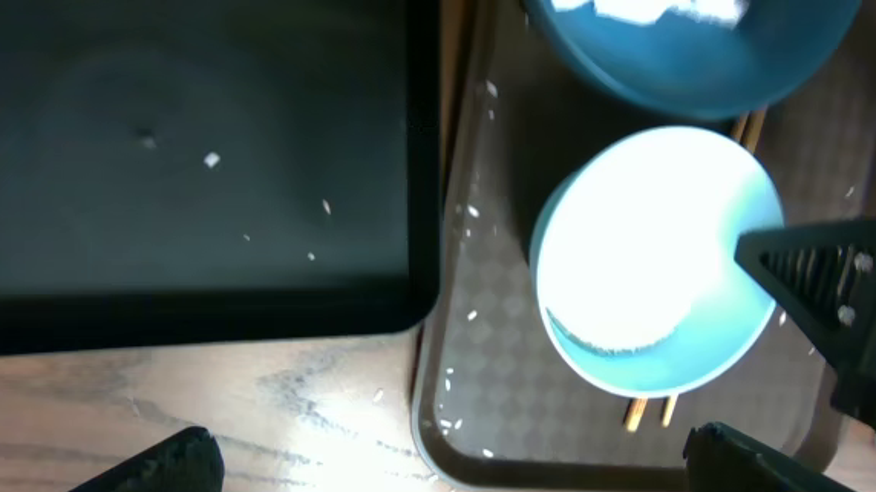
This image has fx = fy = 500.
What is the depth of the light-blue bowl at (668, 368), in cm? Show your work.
True span ≈ 12.7 cm
Edges: (656, 129), (656, 396)
Apparent span = 396 - 129 = 267 px
Depth = focal length × true span / apparent span = 500 × 12.7 / 267 = 23.8 cm
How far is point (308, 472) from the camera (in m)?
0.273
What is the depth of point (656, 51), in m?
0.285
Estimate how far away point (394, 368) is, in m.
0.277
